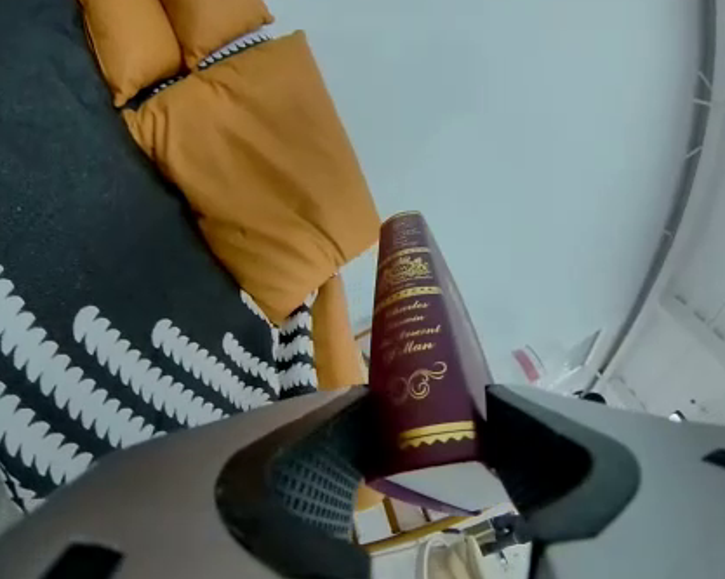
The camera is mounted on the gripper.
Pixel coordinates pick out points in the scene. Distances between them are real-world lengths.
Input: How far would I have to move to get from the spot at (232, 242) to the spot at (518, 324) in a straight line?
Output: Approximately 157.4 centimetres.
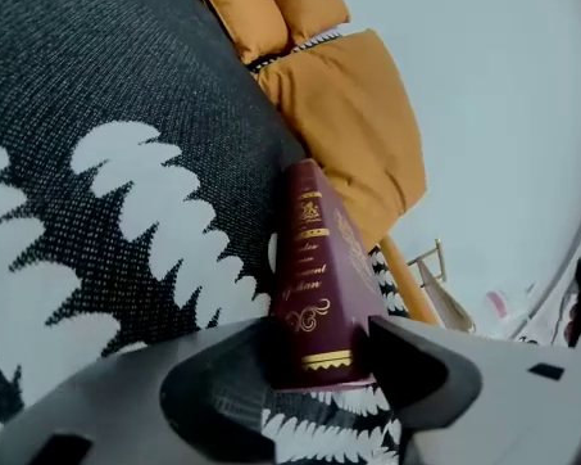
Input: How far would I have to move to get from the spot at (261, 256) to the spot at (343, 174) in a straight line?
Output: Approximately 32.8 centimetres.
